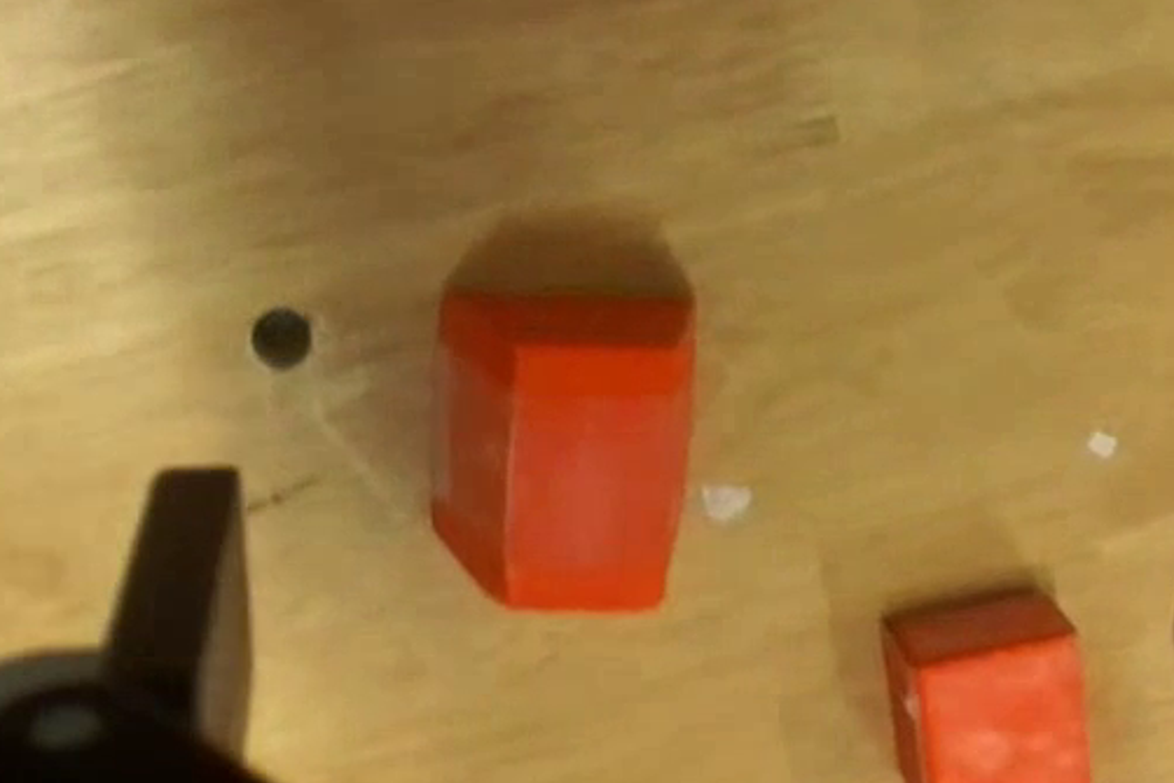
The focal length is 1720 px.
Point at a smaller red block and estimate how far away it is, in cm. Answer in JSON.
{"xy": [997, 723], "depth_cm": 27.9}
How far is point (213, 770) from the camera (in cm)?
10.3
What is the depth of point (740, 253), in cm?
26.5
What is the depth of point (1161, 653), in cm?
28.8
